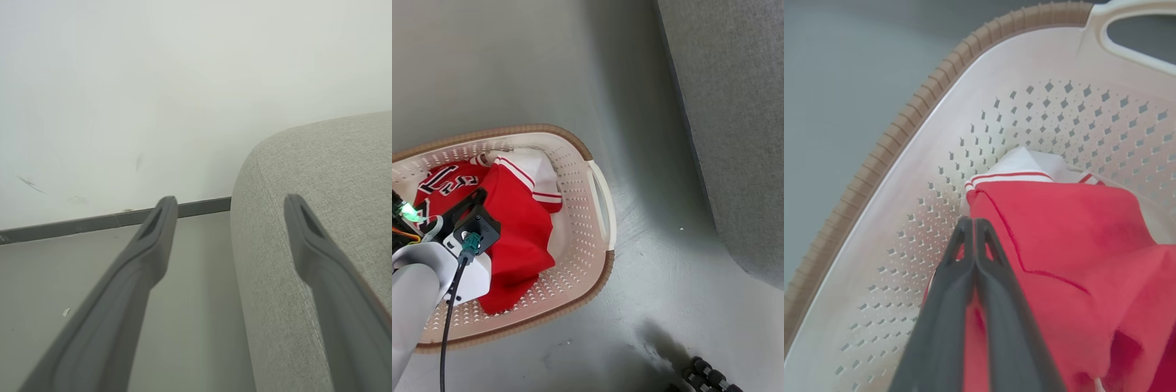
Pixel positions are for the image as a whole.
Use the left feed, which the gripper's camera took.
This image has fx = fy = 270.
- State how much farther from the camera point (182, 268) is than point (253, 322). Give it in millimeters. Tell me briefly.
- 354 mm.
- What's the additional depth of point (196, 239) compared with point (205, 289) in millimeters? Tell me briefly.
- About 110 mm further away.
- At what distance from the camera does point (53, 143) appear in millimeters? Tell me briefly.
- Estimated at 587 mm.
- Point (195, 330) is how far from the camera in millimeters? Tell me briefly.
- Roughly 496 mm.
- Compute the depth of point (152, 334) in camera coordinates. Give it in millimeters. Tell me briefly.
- Estimated at 503 mm.
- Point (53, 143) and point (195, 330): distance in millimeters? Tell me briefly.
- About 474 mm, straight-line.
